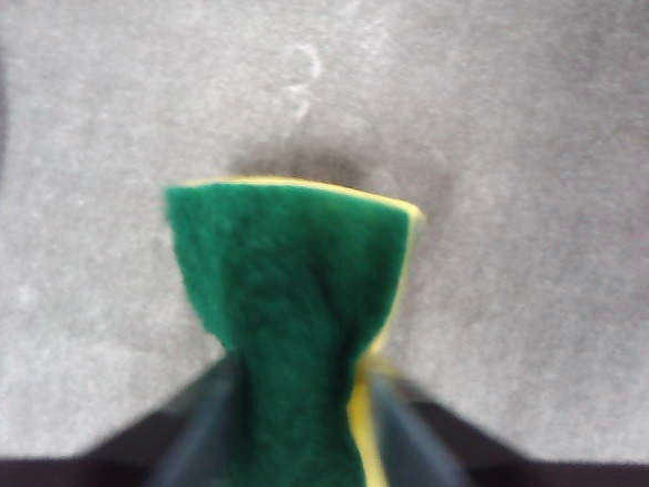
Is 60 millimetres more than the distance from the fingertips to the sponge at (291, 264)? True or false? true
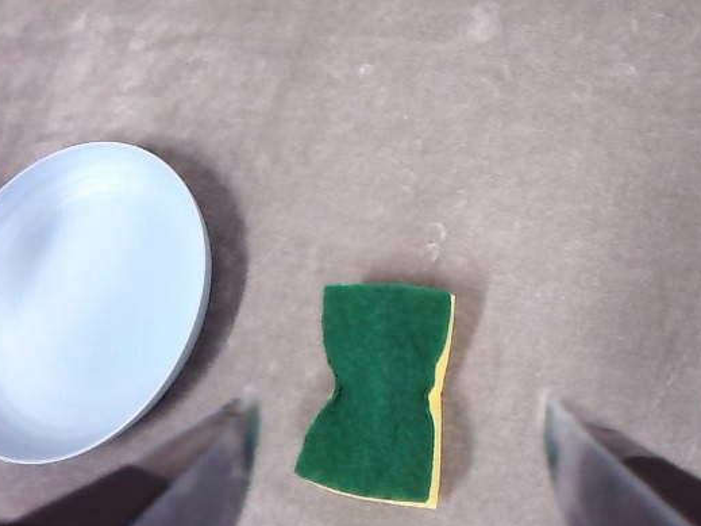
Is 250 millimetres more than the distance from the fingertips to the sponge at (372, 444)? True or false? true
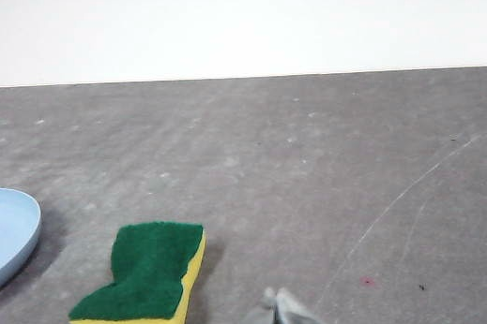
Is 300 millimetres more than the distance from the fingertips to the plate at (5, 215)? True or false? false
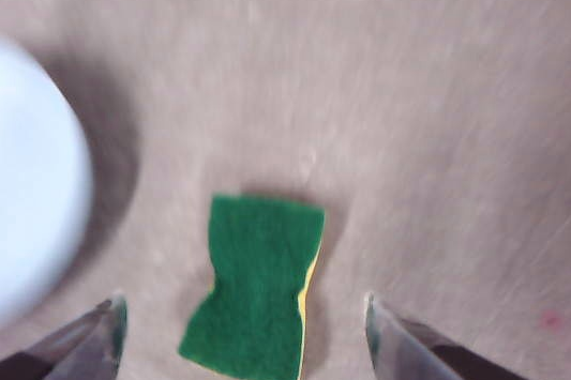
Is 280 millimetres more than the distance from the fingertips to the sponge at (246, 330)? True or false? true
